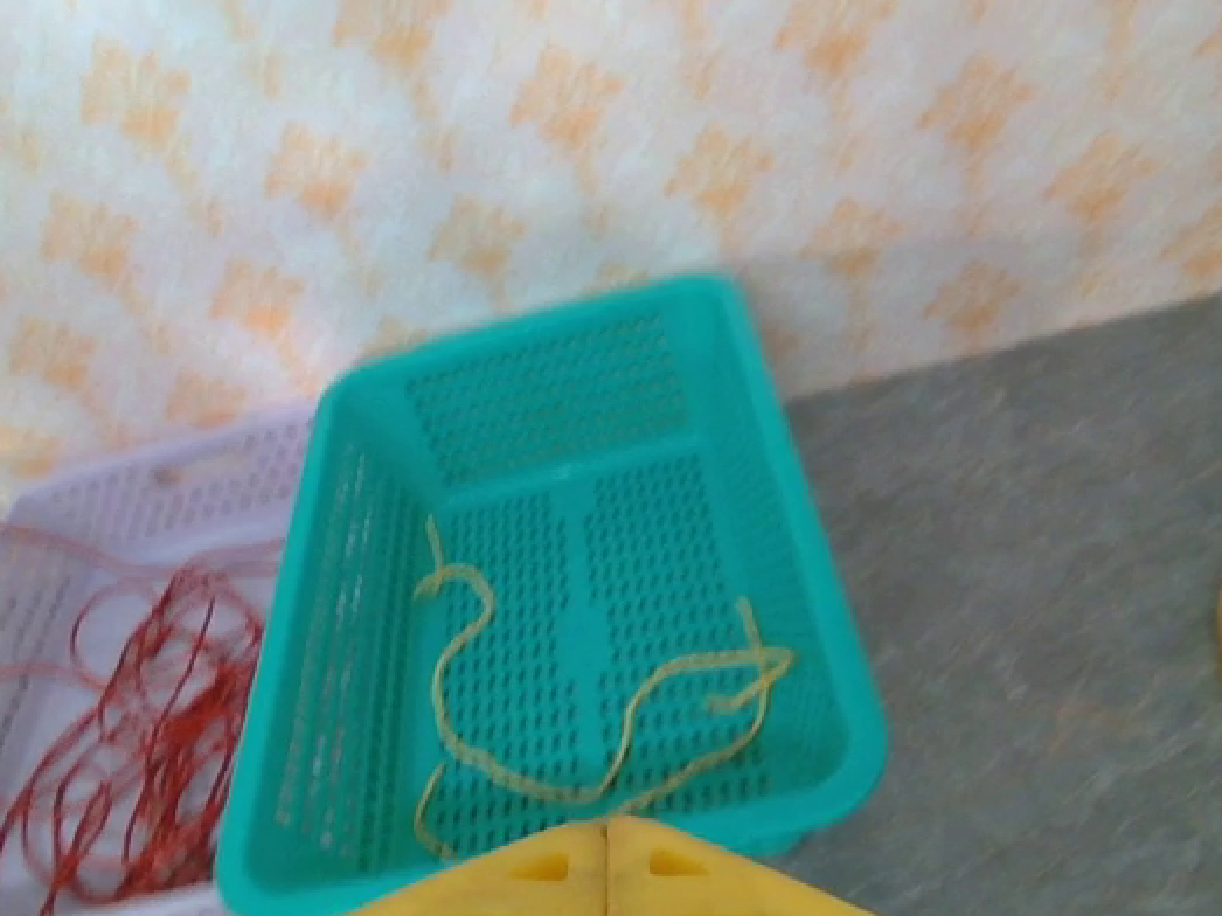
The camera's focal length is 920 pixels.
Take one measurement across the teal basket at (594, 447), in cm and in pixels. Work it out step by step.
True size ≈ 26.1 cm
Opposite edges: (257, 677), (825, 542)
Size in the image = √((825 − 257)² + (677 − 542)²) = 584 px
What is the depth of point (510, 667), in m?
0.512
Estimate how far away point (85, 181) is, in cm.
49.6
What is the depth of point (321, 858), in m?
0.393
